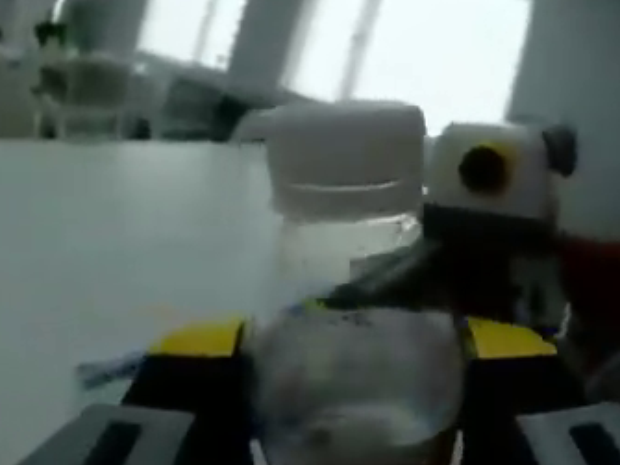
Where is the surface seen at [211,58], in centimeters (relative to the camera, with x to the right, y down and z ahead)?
(-97.3, -161.2, 340.7)

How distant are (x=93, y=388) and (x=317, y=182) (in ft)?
1.21

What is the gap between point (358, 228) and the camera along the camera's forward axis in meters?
0.08

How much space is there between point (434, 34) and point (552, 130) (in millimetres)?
2592

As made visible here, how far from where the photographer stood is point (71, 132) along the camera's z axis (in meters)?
2.08

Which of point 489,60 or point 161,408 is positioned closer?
point 161,408

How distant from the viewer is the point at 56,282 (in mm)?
461

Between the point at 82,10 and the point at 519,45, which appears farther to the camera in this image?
the point at 82,10

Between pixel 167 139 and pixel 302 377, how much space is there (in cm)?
274.7

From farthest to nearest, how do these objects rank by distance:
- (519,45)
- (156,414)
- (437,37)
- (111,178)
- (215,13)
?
(215,13) > (437,37) > (519,45) > (111,178) > (156,414)

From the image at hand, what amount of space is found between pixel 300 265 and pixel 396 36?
2817 mm

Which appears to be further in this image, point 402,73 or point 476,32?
point 402,73

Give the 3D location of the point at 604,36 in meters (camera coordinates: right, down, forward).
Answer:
(1.816, -1.129, 1.690)

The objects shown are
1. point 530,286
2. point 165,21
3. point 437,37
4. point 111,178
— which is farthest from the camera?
point 165,21

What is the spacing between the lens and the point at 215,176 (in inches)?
43.33

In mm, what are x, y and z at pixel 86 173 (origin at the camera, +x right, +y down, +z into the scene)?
(-541, -115, 829)

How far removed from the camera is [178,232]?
0.72m

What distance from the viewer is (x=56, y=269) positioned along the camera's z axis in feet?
1.59

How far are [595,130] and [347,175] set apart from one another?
2.53 m

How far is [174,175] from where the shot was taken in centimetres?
101.5

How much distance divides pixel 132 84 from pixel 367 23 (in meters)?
1.76

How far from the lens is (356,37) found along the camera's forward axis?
2.64 meters

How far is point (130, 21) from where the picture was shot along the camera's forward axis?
159.08 inches
